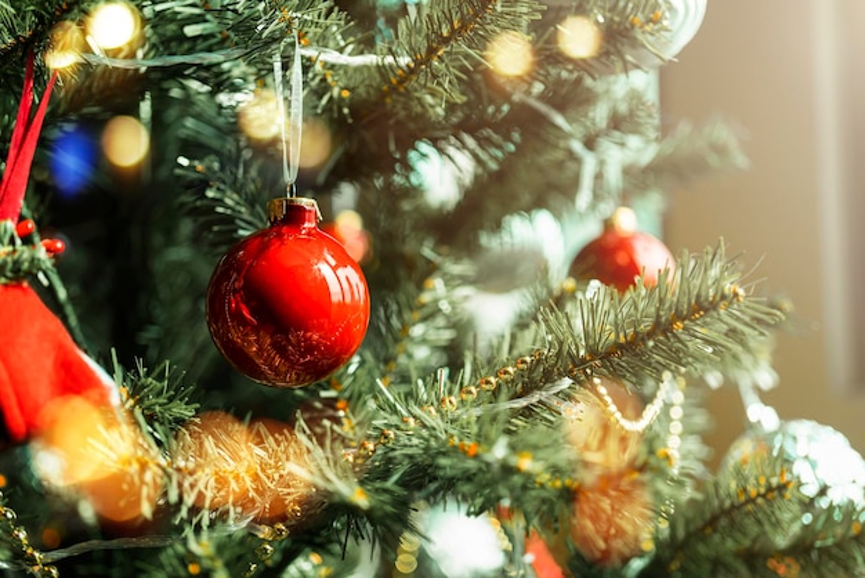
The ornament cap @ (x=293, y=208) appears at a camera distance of 0.448 meters.
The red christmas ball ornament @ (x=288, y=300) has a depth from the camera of 0.427 meters.
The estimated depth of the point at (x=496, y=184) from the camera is 0.638 meters.
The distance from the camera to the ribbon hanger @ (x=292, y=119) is 0.449 meters.
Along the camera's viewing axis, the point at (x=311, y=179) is 0.579 meters out.
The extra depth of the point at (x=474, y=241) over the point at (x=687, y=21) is 0.144 meters.
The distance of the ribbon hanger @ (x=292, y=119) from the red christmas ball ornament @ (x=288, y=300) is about 0.069 meters.
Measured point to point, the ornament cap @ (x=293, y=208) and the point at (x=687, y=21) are 0.189 meters apart.
